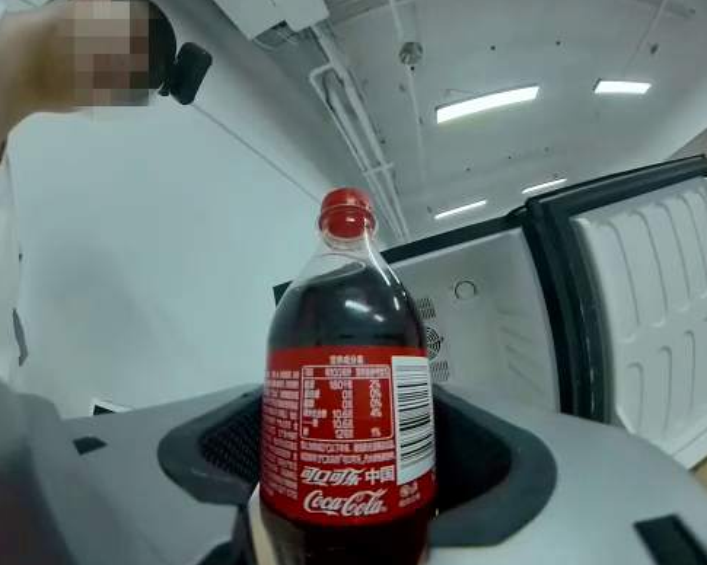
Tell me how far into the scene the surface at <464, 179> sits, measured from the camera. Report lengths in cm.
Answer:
About 410.0cm
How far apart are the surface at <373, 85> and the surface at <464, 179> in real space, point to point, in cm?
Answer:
About 294.1cm
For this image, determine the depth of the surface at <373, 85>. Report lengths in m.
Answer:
About 2.036m
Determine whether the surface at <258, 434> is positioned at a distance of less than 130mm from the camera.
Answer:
Yes
